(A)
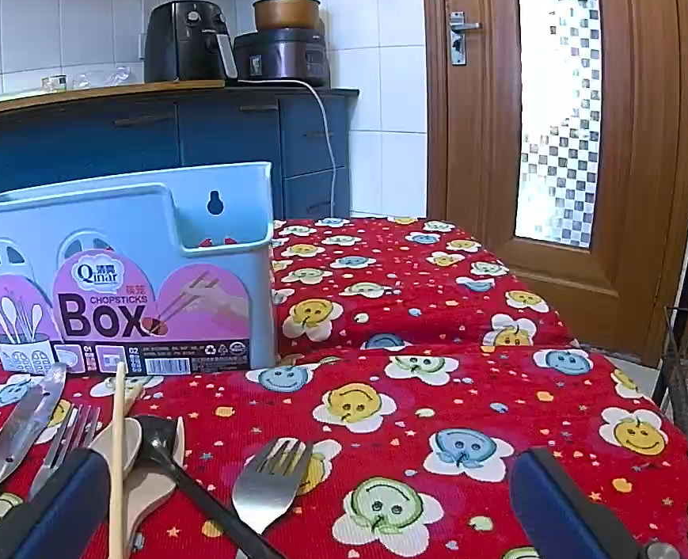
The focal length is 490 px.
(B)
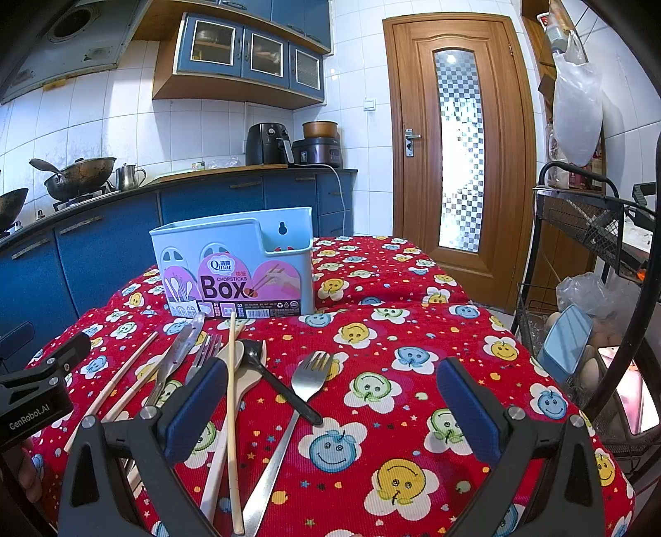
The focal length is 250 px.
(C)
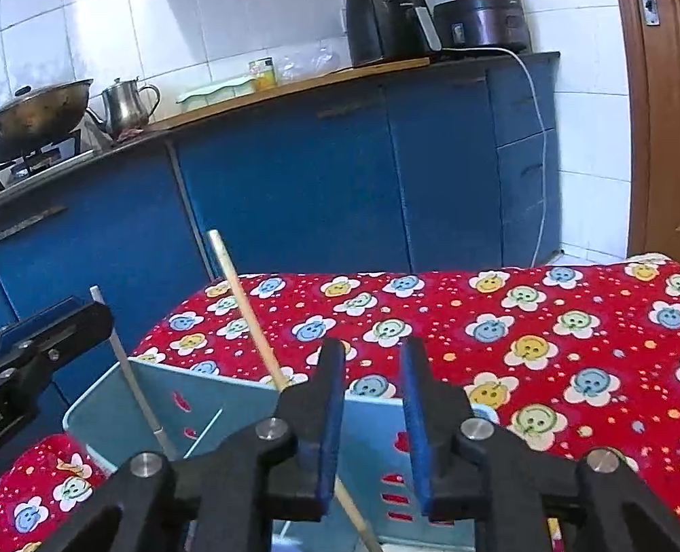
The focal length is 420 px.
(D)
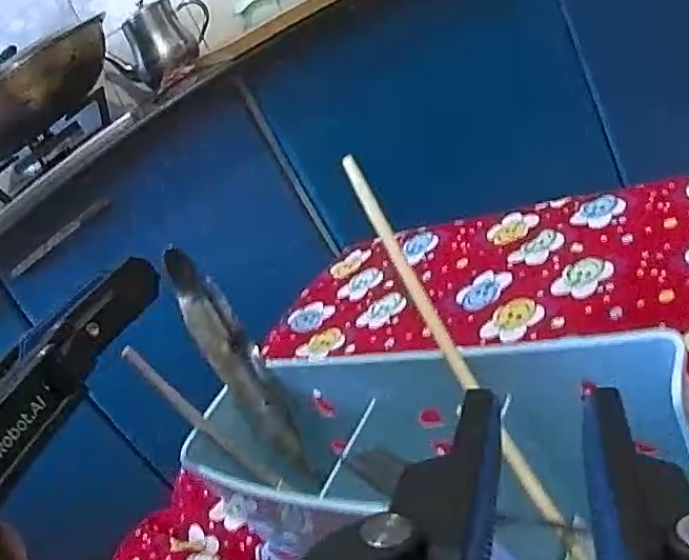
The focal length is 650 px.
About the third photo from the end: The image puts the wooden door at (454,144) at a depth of 115 centimeters.
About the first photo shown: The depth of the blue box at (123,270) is 24 centimeters.
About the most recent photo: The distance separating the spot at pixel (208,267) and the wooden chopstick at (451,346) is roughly 61 centimeters.
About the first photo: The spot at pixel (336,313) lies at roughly 33 centimeters from the camera.
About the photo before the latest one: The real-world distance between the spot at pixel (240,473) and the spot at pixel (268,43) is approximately 132 centimeters.
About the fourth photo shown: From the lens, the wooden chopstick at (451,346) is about 21 centimeters away.
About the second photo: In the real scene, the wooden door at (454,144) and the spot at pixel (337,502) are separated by 156 centimeters, point to point.
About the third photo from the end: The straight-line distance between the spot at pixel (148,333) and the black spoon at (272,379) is 18 centimeters.
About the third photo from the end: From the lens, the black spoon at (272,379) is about 17 centimeters away.
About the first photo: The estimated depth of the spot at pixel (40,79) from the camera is 110 centimeters.
